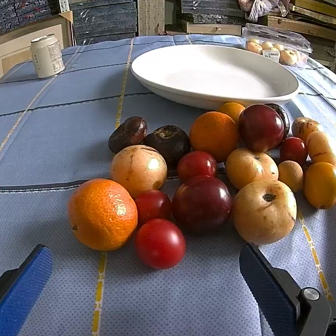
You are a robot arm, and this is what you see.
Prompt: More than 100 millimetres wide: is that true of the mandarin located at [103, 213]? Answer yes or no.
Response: No

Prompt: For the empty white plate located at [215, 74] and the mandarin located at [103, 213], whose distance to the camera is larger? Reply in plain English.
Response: As for the empty white plate located at [215, 74] and the mandarin located at [103, 213], the farther away is the empty white plate.

